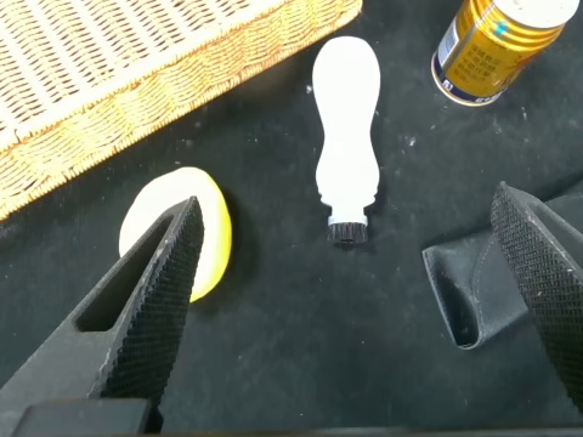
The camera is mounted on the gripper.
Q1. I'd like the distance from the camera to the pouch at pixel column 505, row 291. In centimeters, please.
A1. around 24.1 centimeters

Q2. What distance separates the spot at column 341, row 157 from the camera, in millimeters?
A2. around 267 millimeters

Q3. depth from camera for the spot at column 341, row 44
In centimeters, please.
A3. around 28.6 centimeters

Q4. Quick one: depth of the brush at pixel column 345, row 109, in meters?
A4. around 0.277 meters

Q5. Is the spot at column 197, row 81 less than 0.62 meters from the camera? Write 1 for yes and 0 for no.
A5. 1

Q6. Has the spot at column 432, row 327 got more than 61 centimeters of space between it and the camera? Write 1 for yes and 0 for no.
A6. 0

